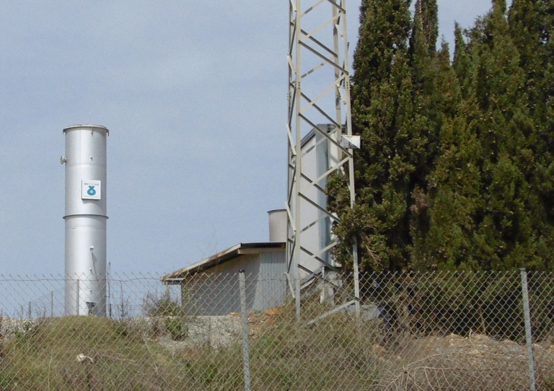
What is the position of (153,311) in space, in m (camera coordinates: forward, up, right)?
(7.75, -1.07, -1.14)

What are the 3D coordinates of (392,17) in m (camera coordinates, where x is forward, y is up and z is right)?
(12.27, 2.68, 1.73)

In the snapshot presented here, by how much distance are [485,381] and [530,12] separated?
8.47 meters

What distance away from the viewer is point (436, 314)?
987 centimetres

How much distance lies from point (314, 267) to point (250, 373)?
5.72m

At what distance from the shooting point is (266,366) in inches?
294

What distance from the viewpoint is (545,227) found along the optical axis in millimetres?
11444

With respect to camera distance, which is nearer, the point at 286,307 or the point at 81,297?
the point at 286,307

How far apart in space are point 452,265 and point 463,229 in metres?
0.63

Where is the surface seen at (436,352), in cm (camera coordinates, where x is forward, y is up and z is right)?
(784, -149, 151)

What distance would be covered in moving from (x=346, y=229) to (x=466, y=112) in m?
2.45

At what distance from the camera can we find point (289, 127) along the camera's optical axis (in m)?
12.0

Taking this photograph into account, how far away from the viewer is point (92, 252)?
40.7 feet

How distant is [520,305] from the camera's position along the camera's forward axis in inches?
399

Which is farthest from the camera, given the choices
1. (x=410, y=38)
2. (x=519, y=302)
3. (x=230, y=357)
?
(x=410, y=38)

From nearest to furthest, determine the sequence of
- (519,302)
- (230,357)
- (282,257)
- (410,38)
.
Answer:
(230,357) < (519,302) < (410,38) < (282,257)

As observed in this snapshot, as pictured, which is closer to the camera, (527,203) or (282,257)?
(527,203)

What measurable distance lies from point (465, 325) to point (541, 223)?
90.7 inches

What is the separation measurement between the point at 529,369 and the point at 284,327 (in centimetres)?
224

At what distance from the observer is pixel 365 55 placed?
40.1 feet

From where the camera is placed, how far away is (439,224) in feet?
36.5

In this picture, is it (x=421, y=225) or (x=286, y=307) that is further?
(x=421, y=225)

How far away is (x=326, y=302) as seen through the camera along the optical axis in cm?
939
